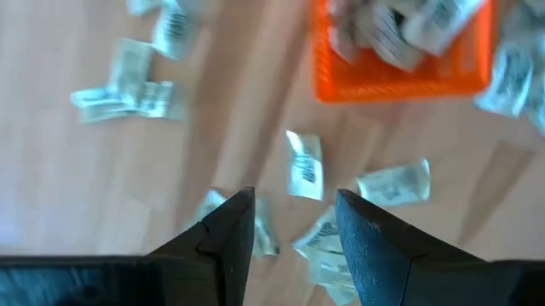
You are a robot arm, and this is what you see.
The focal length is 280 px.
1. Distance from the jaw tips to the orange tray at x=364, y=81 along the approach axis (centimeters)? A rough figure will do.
The orange tray is 15 centimeters ahead.
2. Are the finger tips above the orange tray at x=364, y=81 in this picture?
No.
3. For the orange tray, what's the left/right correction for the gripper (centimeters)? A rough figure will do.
Around 7 centimeters right.
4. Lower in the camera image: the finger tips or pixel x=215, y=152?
In the camera image, the finger tips appear lower than pixel x=215, y=152.
